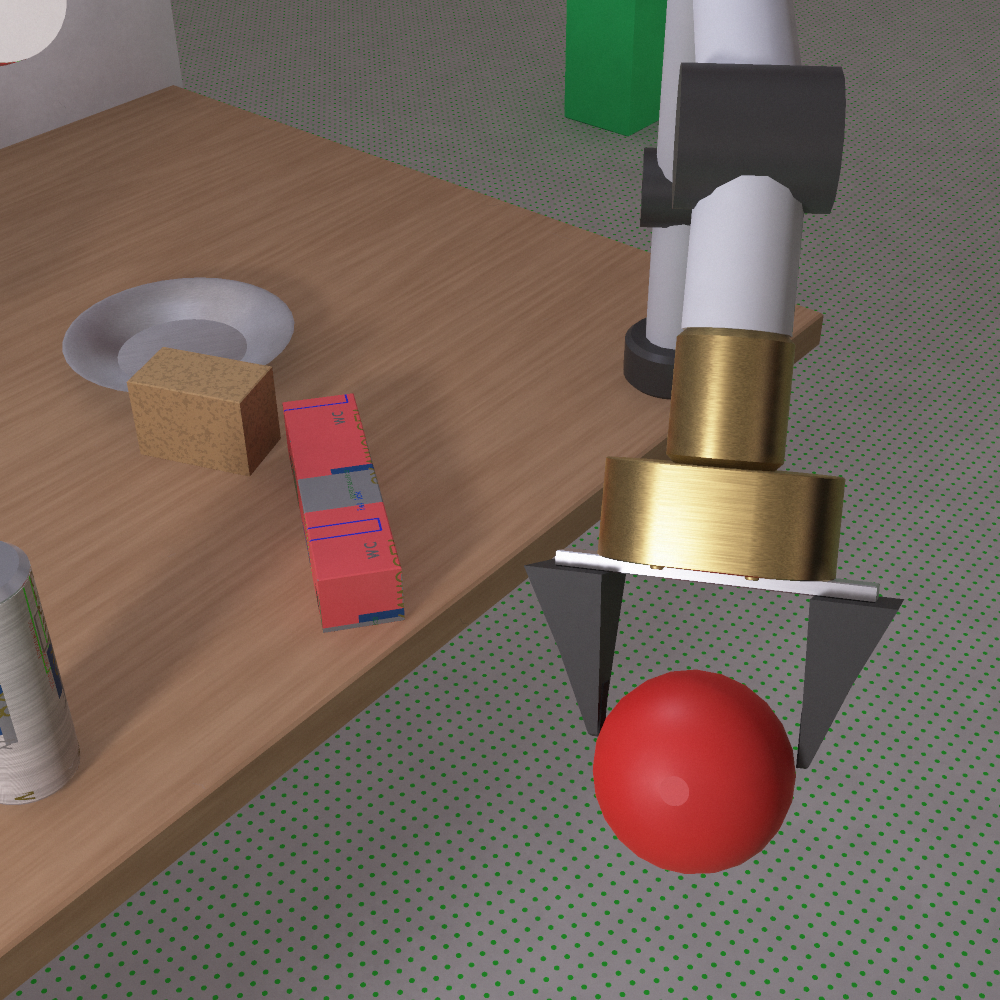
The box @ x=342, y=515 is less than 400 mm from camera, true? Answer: no
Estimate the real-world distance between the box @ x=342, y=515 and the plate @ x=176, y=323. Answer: 329 mm
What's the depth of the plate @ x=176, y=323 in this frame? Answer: 1079 mm
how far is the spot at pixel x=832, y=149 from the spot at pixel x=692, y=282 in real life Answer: 66 mm
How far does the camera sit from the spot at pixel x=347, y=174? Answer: 1303 mm
